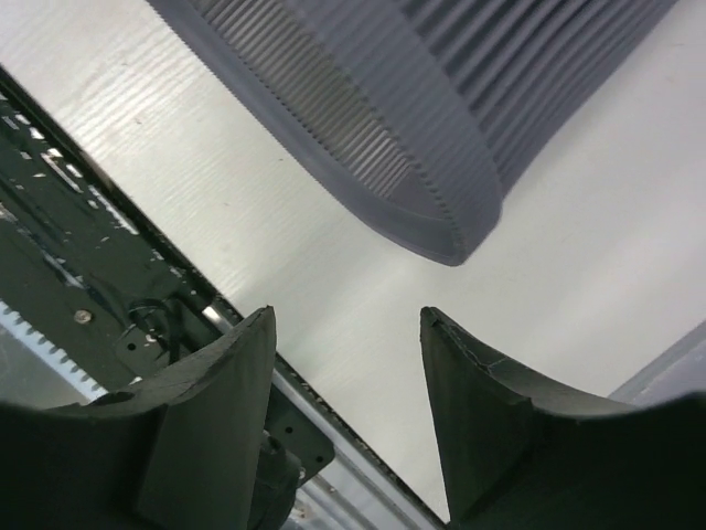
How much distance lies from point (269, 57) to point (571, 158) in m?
0.252

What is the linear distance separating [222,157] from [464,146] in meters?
0.255

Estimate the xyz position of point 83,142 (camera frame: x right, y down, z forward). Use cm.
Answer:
(-19.6, -9.0, 31.0)

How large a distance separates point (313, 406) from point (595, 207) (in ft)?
0.976

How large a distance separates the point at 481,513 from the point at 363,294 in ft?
0.908

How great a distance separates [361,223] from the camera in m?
0.346

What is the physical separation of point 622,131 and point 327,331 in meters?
0.296

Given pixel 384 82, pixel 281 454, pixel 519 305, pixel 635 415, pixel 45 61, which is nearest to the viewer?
pixel 635 415

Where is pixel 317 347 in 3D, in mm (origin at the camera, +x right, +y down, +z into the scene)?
(-30, 68, 365)

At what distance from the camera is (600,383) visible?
1.337 ft

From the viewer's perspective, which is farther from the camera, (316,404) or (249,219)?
(316,404)

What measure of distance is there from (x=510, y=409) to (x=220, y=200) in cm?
30.1

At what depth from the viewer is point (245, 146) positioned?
32.3cm

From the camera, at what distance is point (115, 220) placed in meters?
0.323

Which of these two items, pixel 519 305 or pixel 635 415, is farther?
pixel 519 305

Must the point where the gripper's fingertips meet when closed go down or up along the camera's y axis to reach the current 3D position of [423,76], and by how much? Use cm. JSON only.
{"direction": "up", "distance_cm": 6.0}

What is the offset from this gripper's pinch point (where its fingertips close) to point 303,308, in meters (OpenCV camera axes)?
(-0.039, 0.018, 0.208)

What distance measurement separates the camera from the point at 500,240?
362 mm

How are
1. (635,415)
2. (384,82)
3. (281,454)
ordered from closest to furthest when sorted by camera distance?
(635,415) → (384,82) → (281,454)

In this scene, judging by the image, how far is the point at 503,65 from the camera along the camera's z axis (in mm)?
108

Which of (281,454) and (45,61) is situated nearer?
(281,454)

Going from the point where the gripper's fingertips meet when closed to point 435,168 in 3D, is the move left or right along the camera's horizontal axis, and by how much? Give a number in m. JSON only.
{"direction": "right", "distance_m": 0.022}

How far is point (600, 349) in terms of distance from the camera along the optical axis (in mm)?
398

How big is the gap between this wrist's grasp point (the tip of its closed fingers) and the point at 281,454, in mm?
147

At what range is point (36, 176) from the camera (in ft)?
1.017

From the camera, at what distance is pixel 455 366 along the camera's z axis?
0.101 metres

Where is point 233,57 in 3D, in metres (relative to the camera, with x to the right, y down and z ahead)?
(-0.084, -0.147, 0.301)
